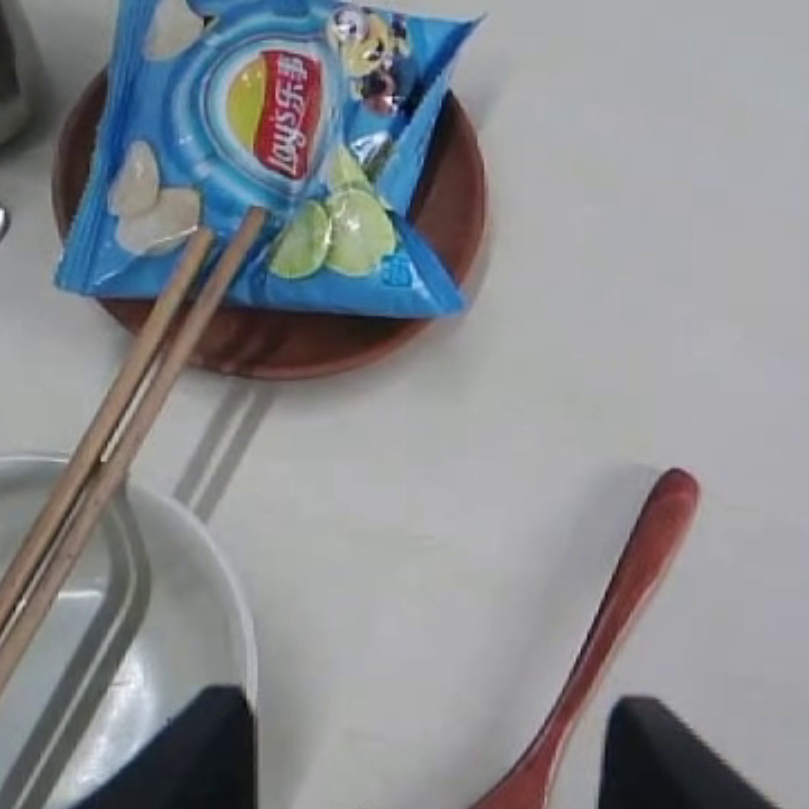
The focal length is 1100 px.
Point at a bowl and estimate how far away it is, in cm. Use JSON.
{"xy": [149, 621], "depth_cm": 34.5}
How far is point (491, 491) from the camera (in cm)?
37.3
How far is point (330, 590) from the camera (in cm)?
36.0
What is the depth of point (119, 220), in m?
0.345
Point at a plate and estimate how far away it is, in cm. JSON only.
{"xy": [274, 346], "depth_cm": 37.0}
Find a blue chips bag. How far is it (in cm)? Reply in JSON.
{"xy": [294, 110], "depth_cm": 35.9}
